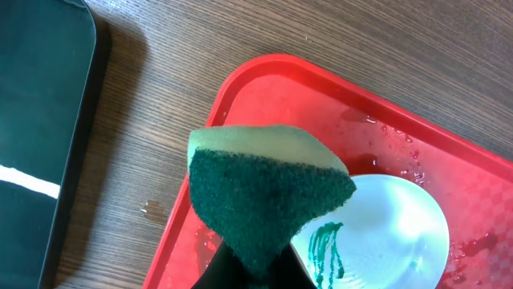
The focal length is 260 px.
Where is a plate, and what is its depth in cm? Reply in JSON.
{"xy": [373, 246], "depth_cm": 25.2}
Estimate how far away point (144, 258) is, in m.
0.23
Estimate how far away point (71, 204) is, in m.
0.21
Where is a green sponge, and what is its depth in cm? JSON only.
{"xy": [269, 181], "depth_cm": 6.6}
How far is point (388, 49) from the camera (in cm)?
21.3
